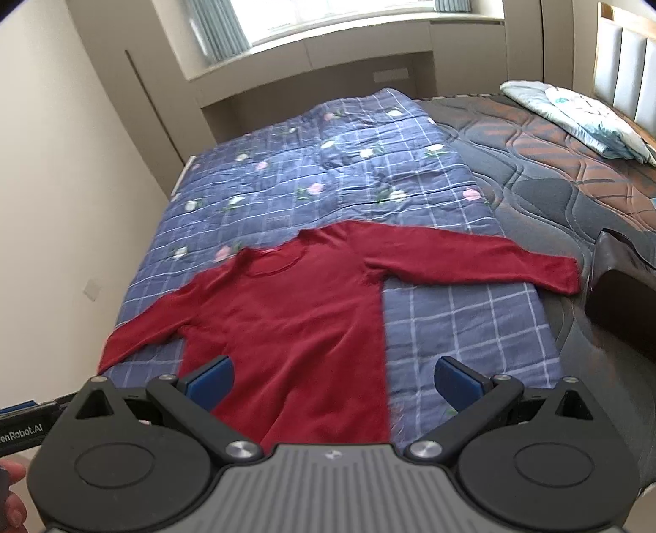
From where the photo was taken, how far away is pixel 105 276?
141.1 centimetres

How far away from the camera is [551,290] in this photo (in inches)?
18.94

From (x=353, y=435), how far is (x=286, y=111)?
2.233 m

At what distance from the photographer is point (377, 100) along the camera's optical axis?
114.2cm

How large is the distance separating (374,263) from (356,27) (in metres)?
1.481

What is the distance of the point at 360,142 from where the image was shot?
960 mm

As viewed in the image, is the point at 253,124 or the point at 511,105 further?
the point at 253,124

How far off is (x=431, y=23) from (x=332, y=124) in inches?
39.11

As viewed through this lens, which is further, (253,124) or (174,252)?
(253,124)

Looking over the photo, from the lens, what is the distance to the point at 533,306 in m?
0.442

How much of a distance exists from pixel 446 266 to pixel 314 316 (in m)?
0.257

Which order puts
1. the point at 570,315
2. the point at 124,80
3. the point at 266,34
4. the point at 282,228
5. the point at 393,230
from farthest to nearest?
the point at 266,34, the point at 124,80, the point at 282,228, the point at 393,230, the point at 570,315

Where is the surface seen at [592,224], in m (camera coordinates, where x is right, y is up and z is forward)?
(0.645, 0.114, 0.563)

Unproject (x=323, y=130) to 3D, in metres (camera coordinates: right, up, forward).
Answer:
(-0.020, 0.516, 1.115)

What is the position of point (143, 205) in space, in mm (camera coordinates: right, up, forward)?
(-1236, 422, 1821)

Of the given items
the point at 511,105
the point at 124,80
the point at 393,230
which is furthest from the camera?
the point at 124,80

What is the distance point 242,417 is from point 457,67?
1.940 meters

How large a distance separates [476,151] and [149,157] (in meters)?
1.989

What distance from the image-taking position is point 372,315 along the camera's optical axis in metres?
0.516

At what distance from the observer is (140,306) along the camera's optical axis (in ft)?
2.386

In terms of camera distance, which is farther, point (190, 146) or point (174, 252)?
point (190, 146)

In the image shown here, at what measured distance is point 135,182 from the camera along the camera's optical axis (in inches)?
68.98

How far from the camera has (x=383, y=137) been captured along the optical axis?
943 mm
